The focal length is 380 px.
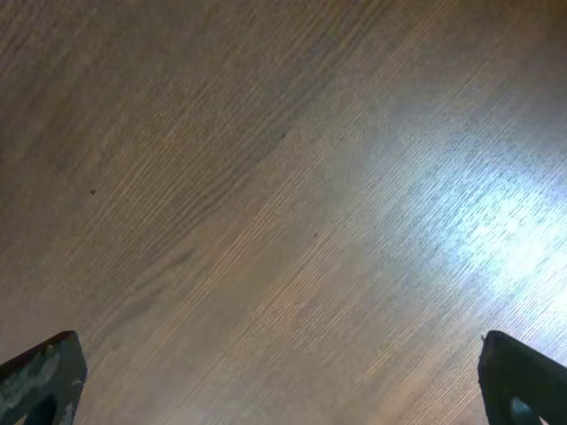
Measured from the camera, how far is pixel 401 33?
0.891ft

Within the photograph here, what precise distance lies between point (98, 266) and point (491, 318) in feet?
1.076

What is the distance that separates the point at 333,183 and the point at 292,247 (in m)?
0.059

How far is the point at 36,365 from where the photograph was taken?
0.076 meters

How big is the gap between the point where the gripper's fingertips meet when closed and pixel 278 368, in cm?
24.8

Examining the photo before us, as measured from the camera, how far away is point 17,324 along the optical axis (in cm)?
29.2

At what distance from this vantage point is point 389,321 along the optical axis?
32.3 centimetres

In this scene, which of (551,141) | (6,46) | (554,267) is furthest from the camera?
(554,267)

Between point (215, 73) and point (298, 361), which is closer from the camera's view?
point (215, 73)

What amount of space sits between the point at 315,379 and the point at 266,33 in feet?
0.911

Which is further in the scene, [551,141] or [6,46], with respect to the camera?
[551,141]

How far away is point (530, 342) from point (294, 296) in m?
0.222

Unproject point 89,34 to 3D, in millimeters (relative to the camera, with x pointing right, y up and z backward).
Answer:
(-129, 118, -252)

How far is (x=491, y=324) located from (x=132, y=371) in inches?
12.09

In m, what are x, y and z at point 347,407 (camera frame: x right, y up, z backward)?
(0.057, -0.173, -0.338)

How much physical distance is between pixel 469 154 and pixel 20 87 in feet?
1.070

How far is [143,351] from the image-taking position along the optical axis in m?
0.307

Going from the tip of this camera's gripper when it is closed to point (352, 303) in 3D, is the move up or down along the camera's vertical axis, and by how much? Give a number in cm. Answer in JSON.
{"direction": "down", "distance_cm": 4.1}

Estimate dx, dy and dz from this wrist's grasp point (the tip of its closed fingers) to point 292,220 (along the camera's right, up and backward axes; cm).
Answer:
(0.7, 2.9, -20.0)

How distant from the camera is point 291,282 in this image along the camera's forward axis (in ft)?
1.004

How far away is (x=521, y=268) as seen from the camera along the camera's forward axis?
1.061 feet

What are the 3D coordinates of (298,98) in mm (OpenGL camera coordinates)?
(11, 82, -275)

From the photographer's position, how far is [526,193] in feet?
1.012

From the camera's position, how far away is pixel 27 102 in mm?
257

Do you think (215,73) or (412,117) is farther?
(412,117)

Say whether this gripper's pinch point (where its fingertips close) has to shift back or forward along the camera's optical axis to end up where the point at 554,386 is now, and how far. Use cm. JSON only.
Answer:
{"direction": "back", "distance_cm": 2.5}

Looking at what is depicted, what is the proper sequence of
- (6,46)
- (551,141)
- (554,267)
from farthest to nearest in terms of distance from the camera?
(554,267) → (551,141) → (6,46)
